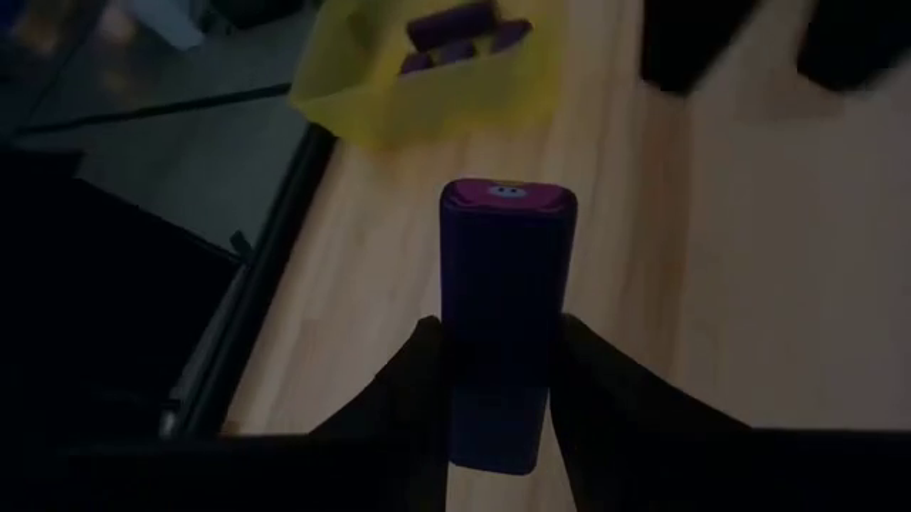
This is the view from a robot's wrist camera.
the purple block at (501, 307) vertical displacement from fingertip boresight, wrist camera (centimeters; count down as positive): -1.5
